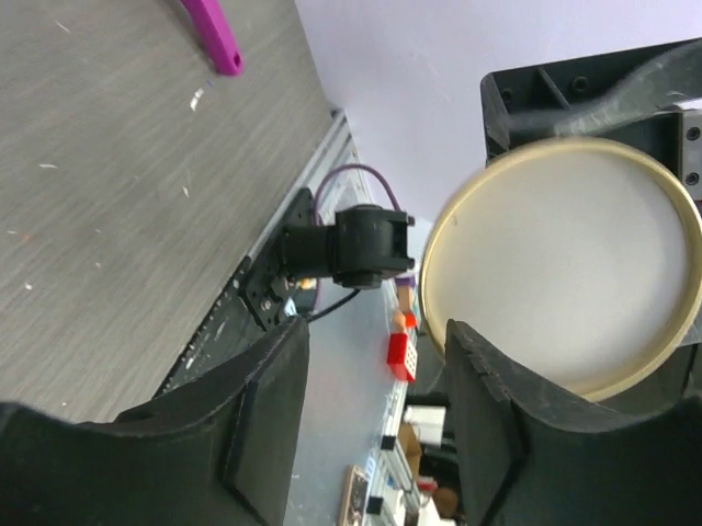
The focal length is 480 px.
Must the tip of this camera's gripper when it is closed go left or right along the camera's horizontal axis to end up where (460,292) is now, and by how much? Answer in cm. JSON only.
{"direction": "right", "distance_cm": 2.8}

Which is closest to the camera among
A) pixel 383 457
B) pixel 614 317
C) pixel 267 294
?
pixel 614 317

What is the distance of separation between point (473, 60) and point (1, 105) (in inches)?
22.12

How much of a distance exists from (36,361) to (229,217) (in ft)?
0.74

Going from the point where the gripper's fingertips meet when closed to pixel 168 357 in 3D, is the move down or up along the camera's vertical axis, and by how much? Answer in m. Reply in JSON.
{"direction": "down", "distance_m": 0.059}

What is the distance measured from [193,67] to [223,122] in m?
0.06

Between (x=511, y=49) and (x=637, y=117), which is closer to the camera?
(x=637, y=117)

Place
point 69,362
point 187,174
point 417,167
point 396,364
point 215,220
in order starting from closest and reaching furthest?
point 69,362
point 187,174
point 215,220
point 417,167
point 396,364

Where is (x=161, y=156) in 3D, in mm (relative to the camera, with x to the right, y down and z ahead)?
(-155, -88, 400)

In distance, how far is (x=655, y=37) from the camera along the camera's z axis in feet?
1.89

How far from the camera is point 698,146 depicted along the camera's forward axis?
0.652 ft

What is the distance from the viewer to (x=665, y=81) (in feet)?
0.55

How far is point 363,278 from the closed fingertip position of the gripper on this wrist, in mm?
356

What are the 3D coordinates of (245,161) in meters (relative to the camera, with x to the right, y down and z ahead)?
(-0.112, -0.108, 0.514)

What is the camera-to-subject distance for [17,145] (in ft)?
0.96

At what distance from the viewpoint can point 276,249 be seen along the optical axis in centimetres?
55.0

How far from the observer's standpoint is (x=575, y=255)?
14.4 centimetres

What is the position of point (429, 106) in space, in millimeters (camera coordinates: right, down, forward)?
(121, -240, 721)

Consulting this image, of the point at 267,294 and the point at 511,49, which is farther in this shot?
the point at 511,49

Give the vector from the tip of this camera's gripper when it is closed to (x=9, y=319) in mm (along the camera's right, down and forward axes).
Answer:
(-203, 14, 133)

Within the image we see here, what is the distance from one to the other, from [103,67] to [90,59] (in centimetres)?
1.1

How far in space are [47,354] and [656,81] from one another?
35.1 cm

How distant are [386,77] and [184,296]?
46.5 cm

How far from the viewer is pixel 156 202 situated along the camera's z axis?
1.287 ft

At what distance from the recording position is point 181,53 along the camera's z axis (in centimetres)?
42.9

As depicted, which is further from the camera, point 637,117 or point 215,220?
point 215,220

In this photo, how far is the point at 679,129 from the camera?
0.20m
